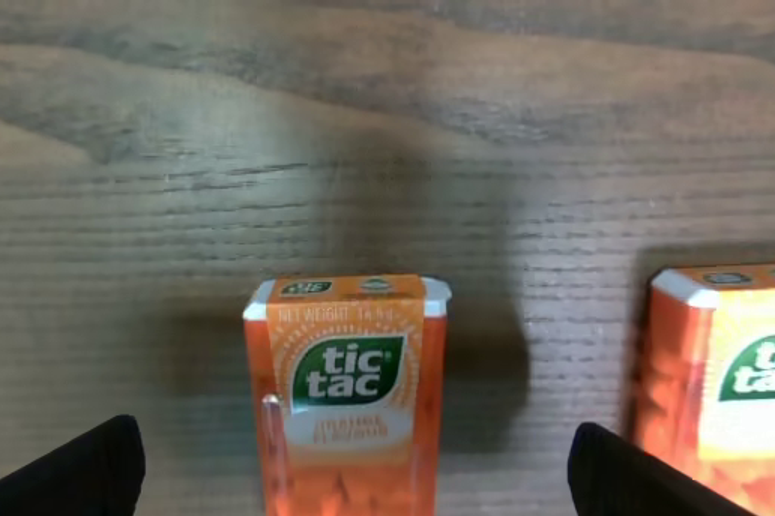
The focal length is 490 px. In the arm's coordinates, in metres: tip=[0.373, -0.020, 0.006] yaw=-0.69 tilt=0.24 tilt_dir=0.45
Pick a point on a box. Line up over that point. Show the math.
Box: pixel (344, 398)
Going straight down, the gripper lands at: (346, 449)
Gap right in the picture ≈ 0.000 m
Gap up in the picture ≈ 0.011 m
Picture right, in the arm's axes = (cos(yaw), sin(yaw)) = (cos(-0.69), sin(-0.69)) = (0.771, -0.637)
Picture up, in the arm's axes = (-sin(yaw), cos(yaw)) = (0.637, 0.771)
Move = gap right × picture right + gap up × picture up = 0.000 × (0.771, -0.637) + 0.011 × (0.637, 0.771) = (0.007, 0.008) m
Goal = tip + move = (0.373, -0.020) + (0.007, 0.008) = (0.380, -0.012) m
Length of the move = √(0.007² + 0.008²) = 0.011 m
Lined up before the move (within 0.02 m)? 0.011 < 0.02, so yes
